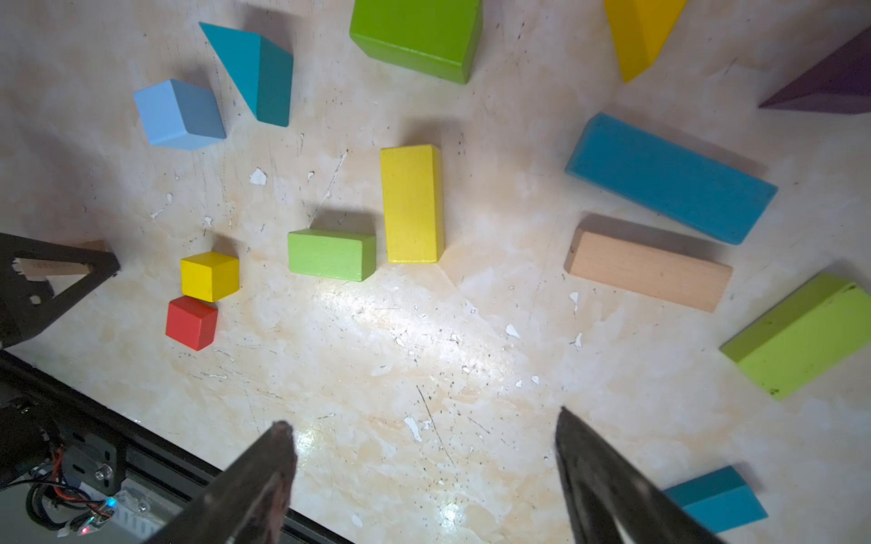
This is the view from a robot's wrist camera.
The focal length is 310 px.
If the wrist camera were rolled a half turn about its viewing axis before the shot, which side of the yellow cube at (409, 165) would the red cube at (192, 318) appear on, left or right?
Answer: right
Camera's view: is leftward or rightward the way to push the yellow cube at (409, 165) so it ends up touching the red cube at (192, 318)?
Answer: leftward
Is the right half of the image free of the light blue block at (179, 114)?
Answer: yes
